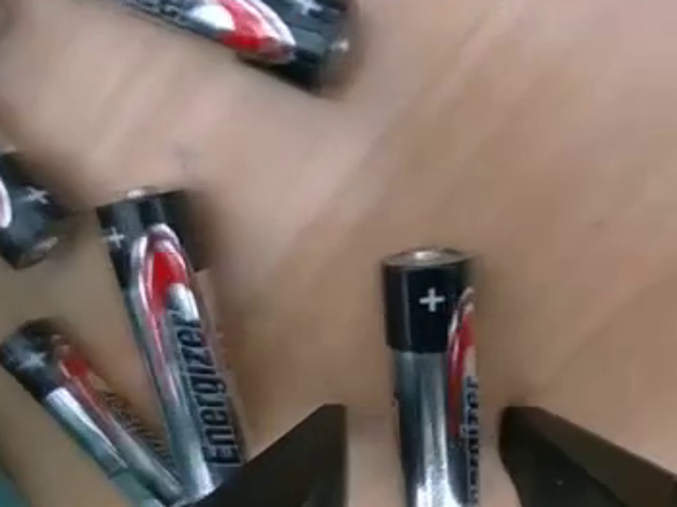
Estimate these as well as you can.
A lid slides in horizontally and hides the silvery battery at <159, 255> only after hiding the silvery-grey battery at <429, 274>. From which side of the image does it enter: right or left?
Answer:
right
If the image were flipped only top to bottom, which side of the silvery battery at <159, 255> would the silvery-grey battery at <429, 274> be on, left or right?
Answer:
right
